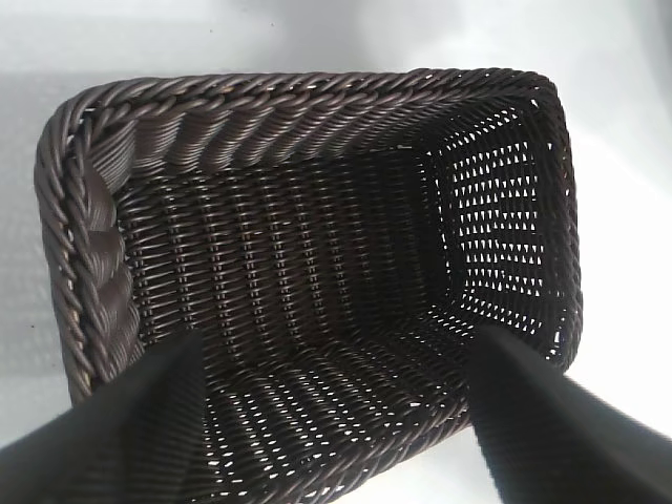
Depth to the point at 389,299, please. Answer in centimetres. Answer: 36.2 centimetres.
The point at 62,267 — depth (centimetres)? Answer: 18.7 centimetres.
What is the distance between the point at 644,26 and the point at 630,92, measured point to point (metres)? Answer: 0.069 metres.
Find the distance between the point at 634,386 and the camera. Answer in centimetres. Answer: 52.6 centimetres.
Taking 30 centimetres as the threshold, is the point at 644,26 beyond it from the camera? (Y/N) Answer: Y.
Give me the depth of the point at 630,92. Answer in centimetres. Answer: 51.7 centimetres.
